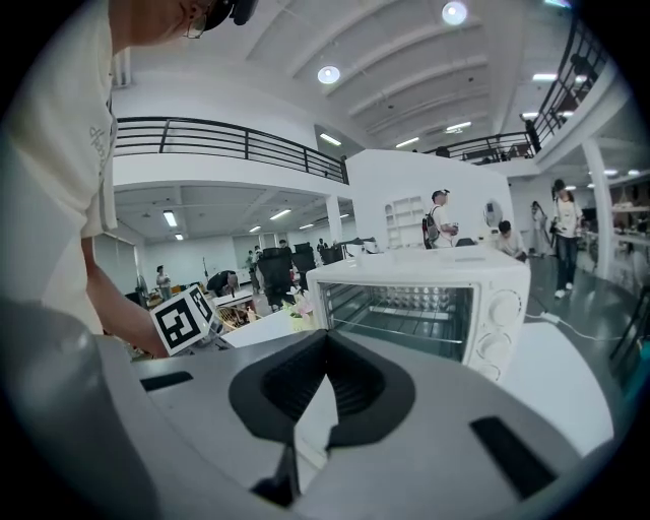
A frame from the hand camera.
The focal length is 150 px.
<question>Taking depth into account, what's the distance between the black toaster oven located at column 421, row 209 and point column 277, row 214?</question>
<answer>not in frame</answer>
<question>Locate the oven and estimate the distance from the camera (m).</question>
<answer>column 428, row 296, 0.41m</answer>
